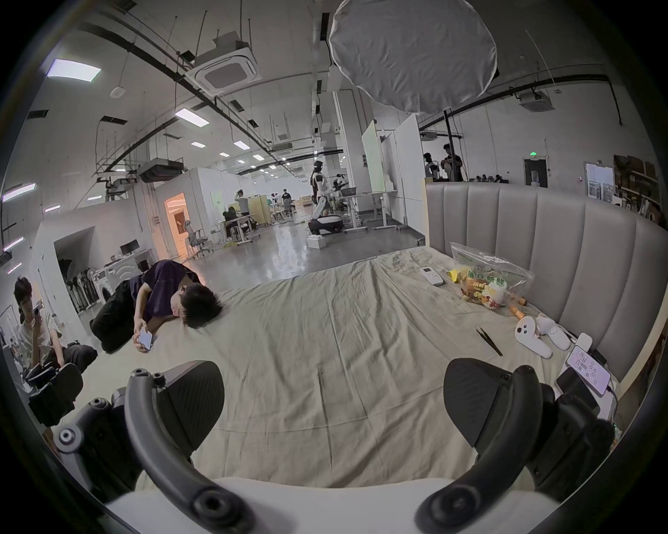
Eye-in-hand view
Operator: Report the depth value at point column 360, row 397. (in cm) No need to be exact. Write numbers in words.
Robot: Thirty-four centimetres.
Operator: Which of the two, point column 312, row 423 or point column 449, row 272, is further from the camera?
Robot: Point column 449, row 272.
Operator: Camera distance of point column 243, row 386 in cm? No need to be exact. Write numbers in words.
Robot: Forty centimetres.
Operator: What's the z-distance of point column 461, row 312 from the camera in cm? No need to be exact. Write numbers in words.
Robot: Fifty centimetres.
